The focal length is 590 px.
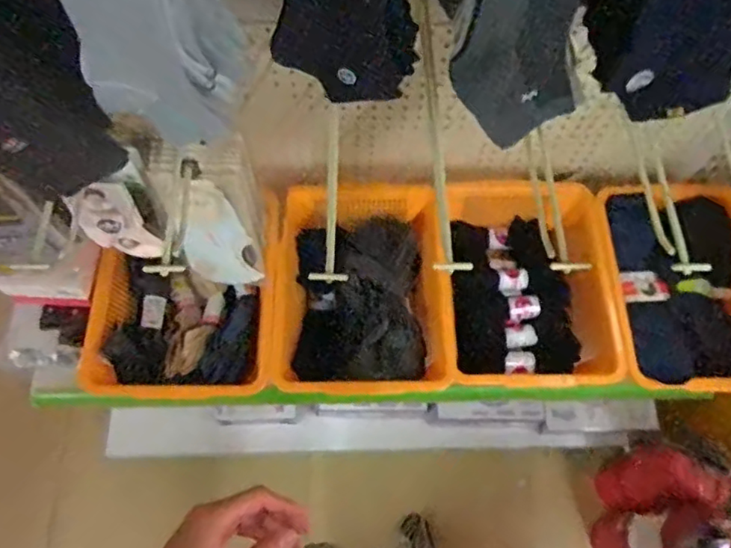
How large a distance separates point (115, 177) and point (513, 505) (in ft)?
4.268

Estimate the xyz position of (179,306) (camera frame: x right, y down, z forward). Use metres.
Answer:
(-0.326, 0.057, 1.047)

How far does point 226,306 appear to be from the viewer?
108.3 centimetres

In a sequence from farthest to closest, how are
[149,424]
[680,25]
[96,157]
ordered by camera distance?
[149,424]
[96,157]
[680,25]

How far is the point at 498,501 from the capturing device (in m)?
1.543

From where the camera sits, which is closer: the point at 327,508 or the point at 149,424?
the point at 149,424

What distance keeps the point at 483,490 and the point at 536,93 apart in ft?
4.233

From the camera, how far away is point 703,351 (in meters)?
0.992

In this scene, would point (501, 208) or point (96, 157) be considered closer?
point (96, 157)

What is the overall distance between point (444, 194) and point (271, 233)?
0.319m

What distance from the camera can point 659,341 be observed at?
1.025 meters

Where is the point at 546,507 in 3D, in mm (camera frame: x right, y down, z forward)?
(457, 588, 1478)

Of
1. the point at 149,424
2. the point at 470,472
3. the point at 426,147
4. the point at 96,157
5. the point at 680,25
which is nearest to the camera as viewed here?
the point at 680,25

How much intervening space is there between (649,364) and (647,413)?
29.8 cm

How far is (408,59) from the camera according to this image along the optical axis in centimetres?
51.4

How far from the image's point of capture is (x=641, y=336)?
104.2 cm

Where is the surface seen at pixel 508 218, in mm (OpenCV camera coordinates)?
(268, -103, 1113)

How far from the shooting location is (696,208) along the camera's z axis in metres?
1.093

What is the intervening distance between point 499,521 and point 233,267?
110.5cm

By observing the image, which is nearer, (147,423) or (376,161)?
(376,161)

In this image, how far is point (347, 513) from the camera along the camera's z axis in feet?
5.428

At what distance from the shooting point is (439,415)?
1317mm

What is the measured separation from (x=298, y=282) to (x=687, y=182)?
724mm
